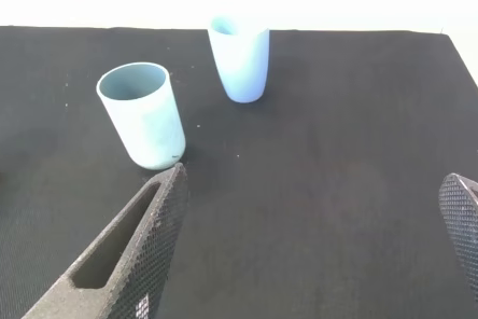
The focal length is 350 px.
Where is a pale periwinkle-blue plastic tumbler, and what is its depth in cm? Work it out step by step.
Location: (240, 39)
Edges: (215, 59), (267, 59)
Apparent size = 267 - 215 = 52 px
Physical size: about 6.6 cm
Depth = focal length * physical size / apparent size = 350 * 6.6 / 52 = 44.4 cm
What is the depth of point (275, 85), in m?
0.52
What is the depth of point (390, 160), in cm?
42.0
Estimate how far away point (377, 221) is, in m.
0.36
